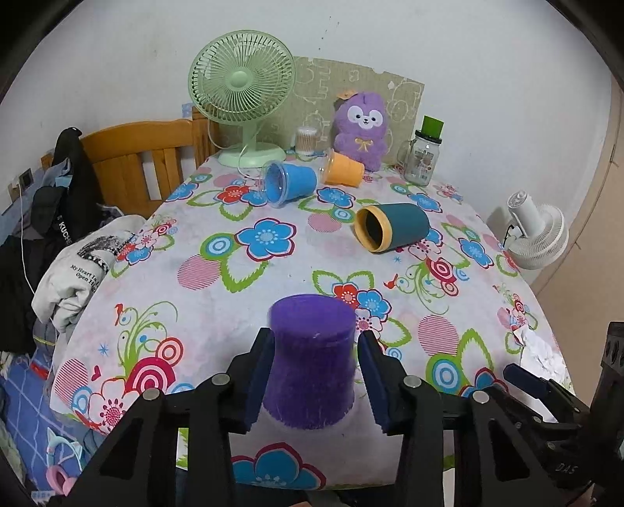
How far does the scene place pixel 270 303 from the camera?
0.815 ft

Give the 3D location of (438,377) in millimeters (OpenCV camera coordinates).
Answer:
(125, 107, 202)

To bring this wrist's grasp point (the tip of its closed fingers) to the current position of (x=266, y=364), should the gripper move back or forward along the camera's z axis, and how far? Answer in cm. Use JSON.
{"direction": "back", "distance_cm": 3.4}

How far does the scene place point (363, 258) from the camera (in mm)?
318

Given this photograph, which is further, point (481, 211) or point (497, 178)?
point (481, 211)

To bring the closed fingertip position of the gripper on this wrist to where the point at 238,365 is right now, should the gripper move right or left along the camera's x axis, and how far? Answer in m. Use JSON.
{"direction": "left", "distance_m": 0.029}

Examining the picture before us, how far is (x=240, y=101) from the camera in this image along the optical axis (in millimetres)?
364

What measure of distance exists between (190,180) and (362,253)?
1.295ft

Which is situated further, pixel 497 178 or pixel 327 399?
pixel 497 178

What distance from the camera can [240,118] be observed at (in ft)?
1.341

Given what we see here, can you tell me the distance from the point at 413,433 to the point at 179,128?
780 millimetres

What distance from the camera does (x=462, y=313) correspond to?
266 mm

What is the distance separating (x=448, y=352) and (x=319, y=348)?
195mm

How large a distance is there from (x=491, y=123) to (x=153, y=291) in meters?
0.960

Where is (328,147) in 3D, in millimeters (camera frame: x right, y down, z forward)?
(43, -362, 629)

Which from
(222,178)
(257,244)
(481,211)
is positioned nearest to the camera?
(257,244)

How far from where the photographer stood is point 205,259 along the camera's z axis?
283mm

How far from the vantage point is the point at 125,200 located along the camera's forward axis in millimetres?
671

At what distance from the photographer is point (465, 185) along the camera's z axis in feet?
2.231

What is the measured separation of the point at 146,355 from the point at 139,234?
215mm

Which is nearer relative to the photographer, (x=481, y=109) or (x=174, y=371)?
(x=174, y=371)

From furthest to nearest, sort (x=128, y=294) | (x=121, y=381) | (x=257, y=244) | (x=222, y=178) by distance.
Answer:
(x=222, y=178)
(x=257, y=244)
(x=128, y=294)
(x=121, y=381)

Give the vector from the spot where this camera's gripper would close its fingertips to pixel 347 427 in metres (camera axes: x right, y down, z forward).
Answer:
(0.027, 0.092, 0.035)

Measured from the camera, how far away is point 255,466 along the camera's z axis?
0.133 meters

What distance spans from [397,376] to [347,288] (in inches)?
7.75

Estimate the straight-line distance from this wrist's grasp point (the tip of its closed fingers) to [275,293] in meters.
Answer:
0.135

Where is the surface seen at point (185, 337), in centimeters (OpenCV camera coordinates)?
(-12.6, 6.4, 20.5)
